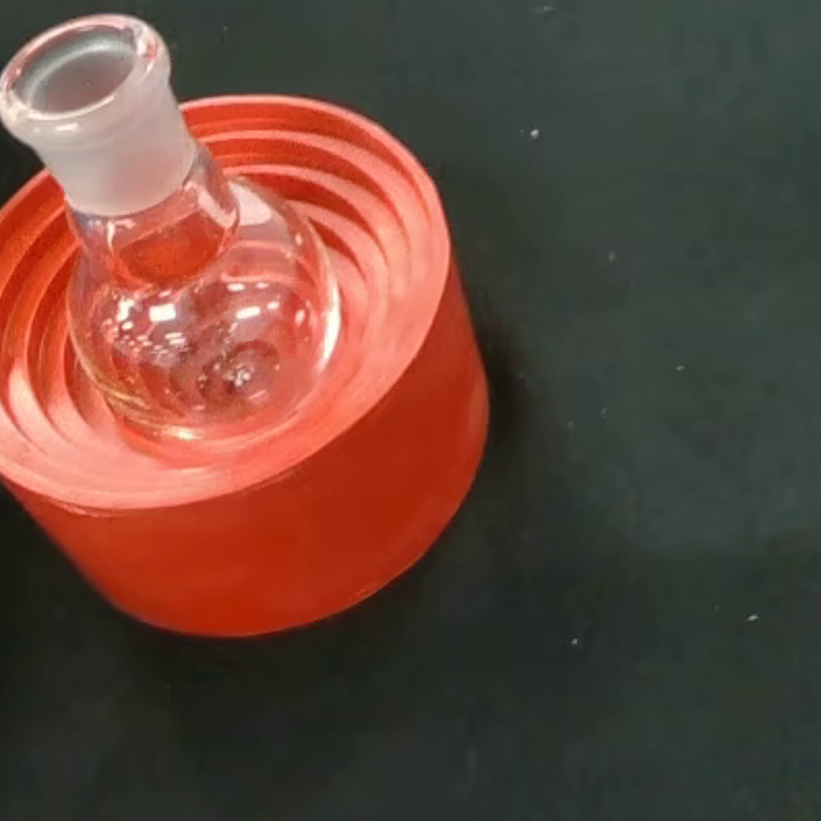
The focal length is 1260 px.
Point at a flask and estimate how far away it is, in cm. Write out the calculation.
Position in the image: (201, 294)
Edges: (109, 15), (241, 429)
Size in pixels = sqrt((241 - 109)**2 + (429 - 15)**2) = 435 px
Actual size ~ 7.3 cm
Depth = focal length * actual size / size in pixels = 1260 * 7.3 / 435 = 21.1 cm
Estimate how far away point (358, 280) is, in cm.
23.0
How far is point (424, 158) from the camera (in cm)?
29.8
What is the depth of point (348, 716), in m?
0.22
